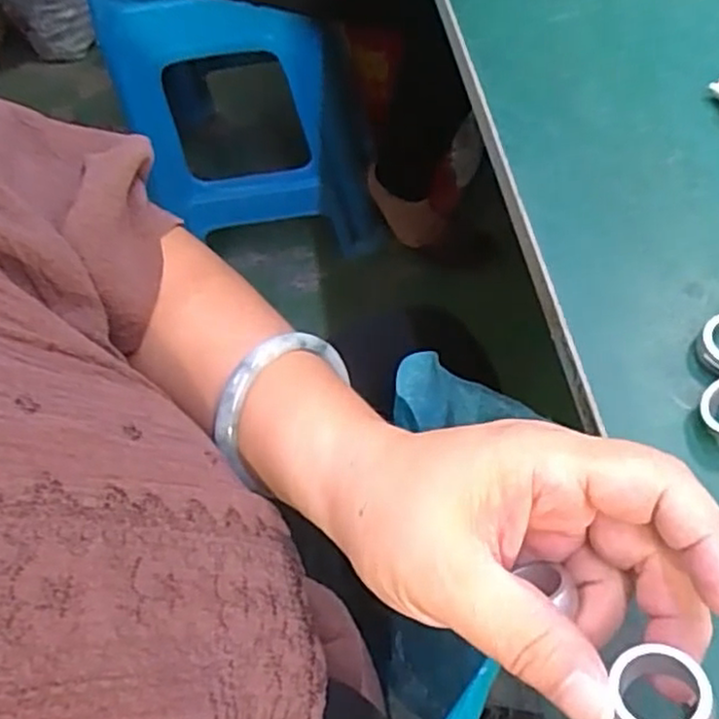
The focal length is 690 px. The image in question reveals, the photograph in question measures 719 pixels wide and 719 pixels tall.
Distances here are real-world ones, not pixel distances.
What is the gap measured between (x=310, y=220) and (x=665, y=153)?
2.881ft

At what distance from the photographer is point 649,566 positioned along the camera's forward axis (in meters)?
0.198

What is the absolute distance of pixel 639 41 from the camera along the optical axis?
37.4 centimetres

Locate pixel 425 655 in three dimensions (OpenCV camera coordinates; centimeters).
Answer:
(5.3, 23.1, 54.3)

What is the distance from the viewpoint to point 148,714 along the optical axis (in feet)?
0.578

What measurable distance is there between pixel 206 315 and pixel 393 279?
0.936 m

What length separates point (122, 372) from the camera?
0.814ft

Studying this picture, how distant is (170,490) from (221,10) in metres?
0.773

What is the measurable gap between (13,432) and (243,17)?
2.561 feet

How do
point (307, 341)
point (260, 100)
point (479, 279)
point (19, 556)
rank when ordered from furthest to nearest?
1. point (260, 100)
2. point (479, 279)
3. point (307, 341)
4. point (19, 556)

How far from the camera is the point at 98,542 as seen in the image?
0.187 metres

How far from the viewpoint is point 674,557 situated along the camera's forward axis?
0.630 feet

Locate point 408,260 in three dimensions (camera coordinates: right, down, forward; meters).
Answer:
(0.086, -0.172, 1.196)

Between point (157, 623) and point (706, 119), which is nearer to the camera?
point (157, 623)

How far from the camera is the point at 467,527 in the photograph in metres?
0.196

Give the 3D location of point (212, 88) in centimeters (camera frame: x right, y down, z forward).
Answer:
(-28.5, -53.1, 136.3)

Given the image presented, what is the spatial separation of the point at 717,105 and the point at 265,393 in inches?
10.73

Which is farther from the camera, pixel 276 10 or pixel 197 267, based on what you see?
pixel 276 10

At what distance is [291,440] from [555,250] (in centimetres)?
15.3

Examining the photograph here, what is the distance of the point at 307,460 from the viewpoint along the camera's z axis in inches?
9.29

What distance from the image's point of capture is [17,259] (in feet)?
0.750

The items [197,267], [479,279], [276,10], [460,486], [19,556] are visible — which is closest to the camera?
[19,556]

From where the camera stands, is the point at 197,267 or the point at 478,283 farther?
the point at 478,283
